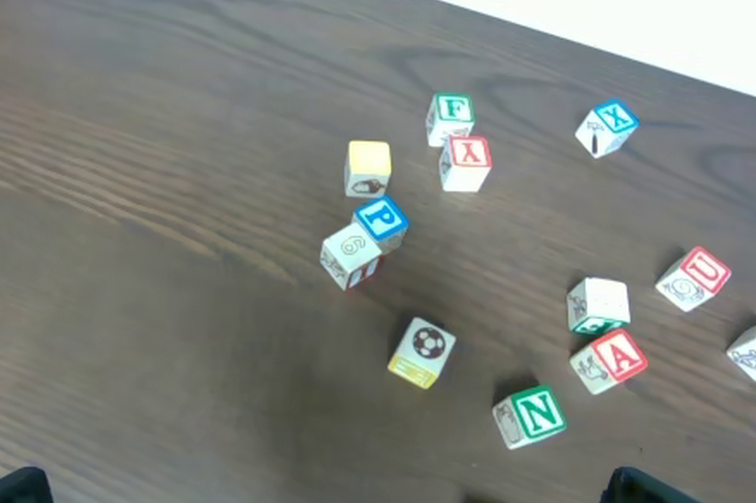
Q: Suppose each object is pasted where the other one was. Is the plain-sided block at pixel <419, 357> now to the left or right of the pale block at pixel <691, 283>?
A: Right
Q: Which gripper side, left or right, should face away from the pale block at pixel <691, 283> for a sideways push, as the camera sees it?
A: Left
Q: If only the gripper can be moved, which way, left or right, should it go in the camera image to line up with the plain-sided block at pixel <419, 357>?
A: Right
